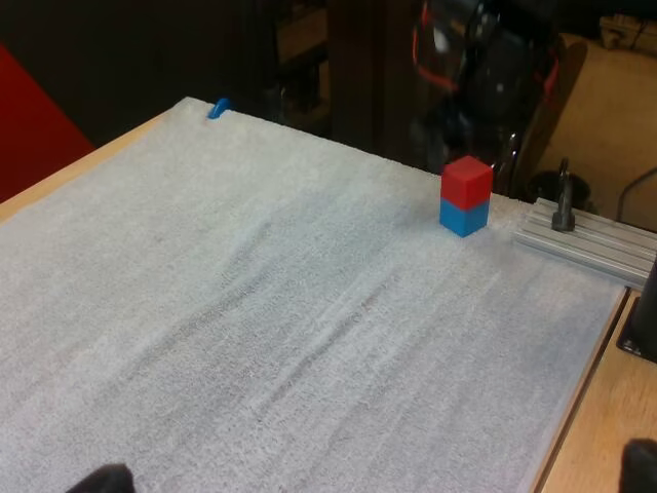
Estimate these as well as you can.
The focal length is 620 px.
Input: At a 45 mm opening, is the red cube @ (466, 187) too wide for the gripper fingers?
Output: Yes.
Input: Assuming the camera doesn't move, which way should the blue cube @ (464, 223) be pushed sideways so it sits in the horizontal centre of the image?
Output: left
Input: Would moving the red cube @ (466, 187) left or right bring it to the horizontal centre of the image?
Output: left
